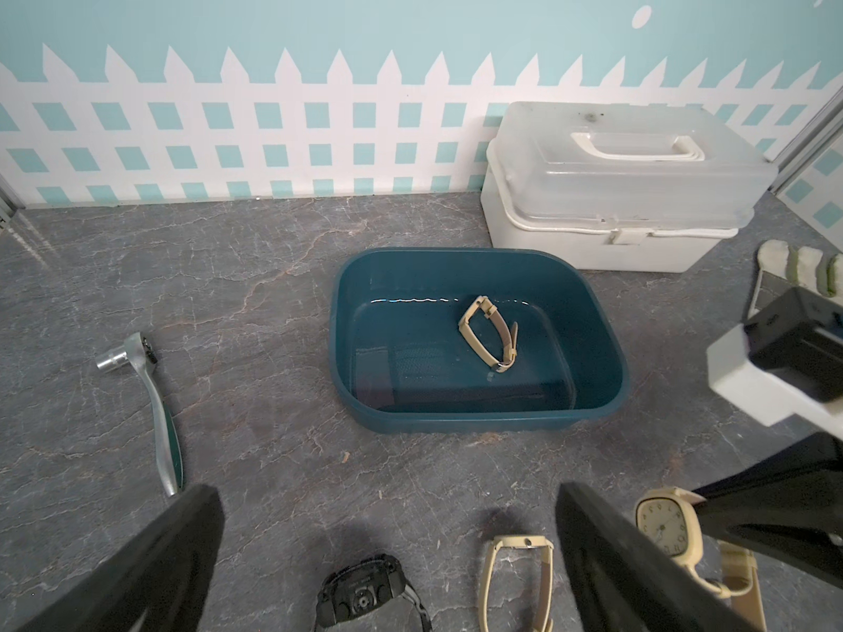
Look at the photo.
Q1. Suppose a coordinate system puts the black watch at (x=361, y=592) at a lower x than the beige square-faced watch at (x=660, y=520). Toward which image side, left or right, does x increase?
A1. Right.

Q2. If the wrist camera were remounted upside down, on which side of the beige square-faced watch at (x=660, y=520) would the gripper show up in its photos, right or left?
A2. Right.

